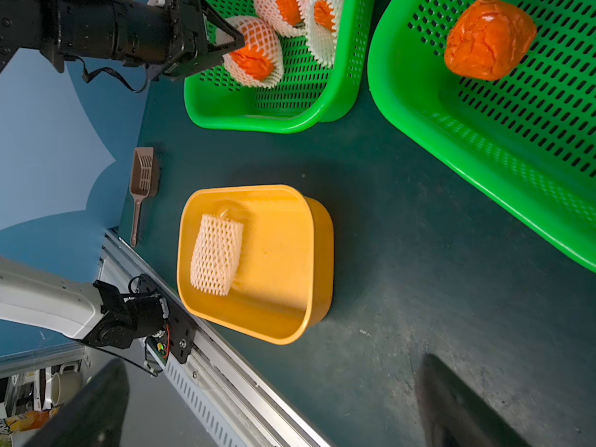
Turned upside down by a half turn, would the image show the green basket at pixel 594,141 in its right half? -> no
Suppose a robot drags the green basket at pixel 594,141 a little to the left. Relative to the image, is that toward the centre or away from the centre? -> toward the centre
